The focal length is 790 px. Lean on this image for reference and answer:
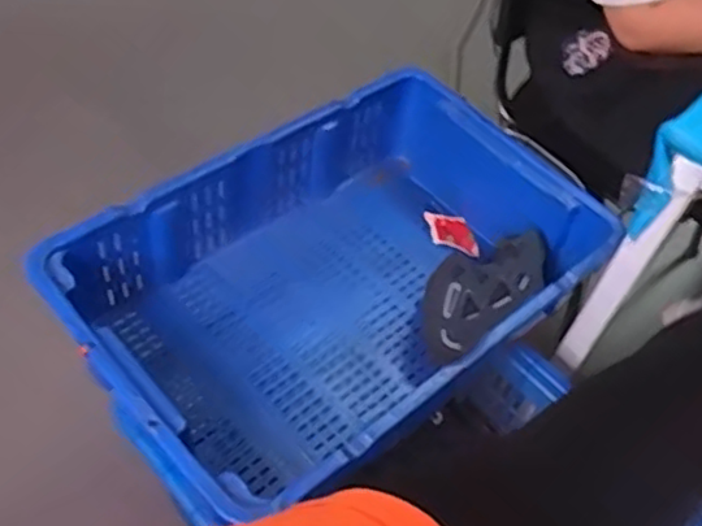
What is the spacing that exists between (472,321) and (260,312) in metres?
0.29

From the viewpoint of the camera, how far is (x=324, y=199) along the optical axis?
48.73 inches

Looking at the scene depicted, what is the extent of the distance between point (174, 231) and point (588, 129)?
66.1 centimetres

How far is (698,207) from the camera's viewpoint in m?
1.03

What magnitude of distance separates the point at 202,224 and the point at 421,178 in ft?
1.37

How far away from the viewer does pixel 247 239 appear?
3.821 feet

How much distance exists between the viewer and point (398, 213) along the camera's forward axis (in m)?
1.23

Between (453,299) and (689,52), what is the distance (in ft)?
1.60

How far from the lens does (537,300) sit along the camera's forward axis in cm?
92.5

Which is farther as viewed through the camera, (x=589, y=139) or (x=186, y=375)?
(x=589, y=139)

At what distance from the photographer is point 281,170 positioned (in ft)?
3.73

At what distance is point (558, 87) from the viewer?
1.27 metres

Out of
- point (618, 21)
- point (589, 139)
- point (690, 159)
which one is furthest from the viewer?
point (589, 139)

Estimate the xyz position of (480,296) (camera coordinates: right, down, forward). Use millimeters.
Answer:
(170, 45, 1038)

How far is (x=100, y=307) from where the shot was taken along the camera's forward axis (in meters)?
1.04

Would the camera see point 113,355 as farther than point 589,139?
No

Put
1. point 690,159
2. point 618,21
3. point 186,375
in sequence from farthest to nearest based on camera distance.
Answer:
point 618,21 → point 186,375 → point 690,159

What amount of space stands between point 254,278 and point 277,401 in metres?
0.19

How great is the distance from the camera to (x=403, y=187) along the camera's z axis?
51.45 inches

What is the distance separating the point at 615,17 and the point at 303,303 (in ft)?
1.98

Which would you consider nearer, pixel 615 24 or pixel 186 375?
pixel 186 375

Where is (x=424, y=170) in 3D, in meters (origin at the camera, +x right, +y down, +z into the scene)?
(0.123, -0.155, 1.329)

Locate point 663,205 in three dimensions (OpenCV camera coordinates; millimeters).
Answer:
(364, -66, 918)
